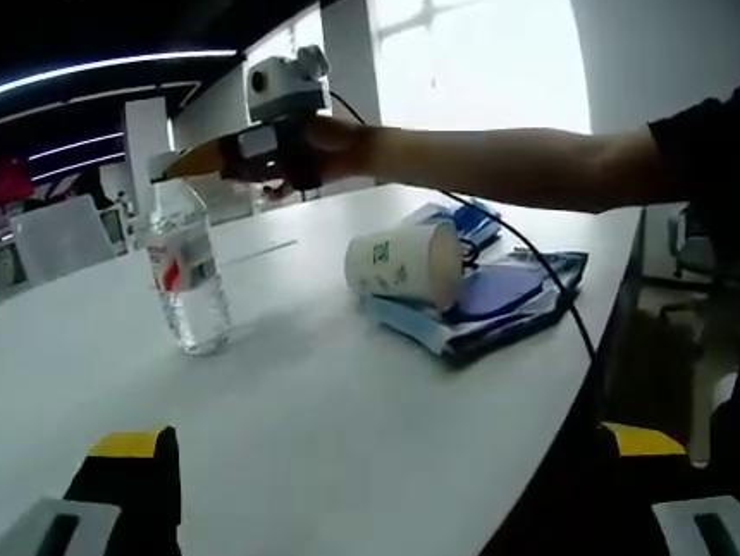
Question: Would pushing the bottle at 178,241 to the left, as seen from the camera, move it toward the paper cup?
Answer: no

Question: If the robot finishes with the paper cup and moves on to the bottle at 178,241, is its sideways motion in the image to the right or left?
Answer: left

